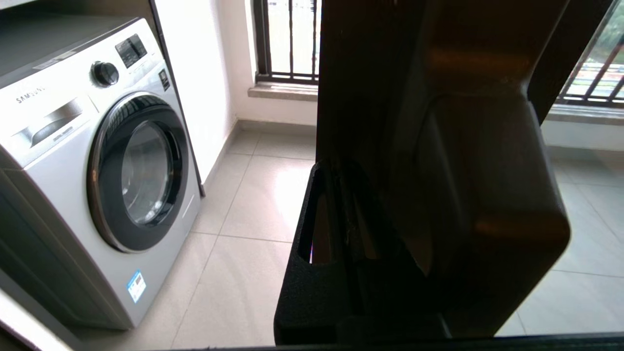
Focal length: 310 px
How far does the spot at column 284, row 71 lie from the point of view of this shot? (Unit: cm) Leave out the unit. 184.8
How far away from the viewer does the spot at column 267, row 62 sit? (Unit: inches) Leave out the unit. 71.2
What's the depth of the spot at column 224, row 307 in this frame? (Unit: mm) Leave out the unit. 1141
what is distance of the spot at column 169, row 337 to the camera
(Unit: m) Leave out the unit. 1.062
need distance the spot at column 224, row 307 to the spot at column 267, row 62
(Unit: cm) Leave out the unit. 133.3
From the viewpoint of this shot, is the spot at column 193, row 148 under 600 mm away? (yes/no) no
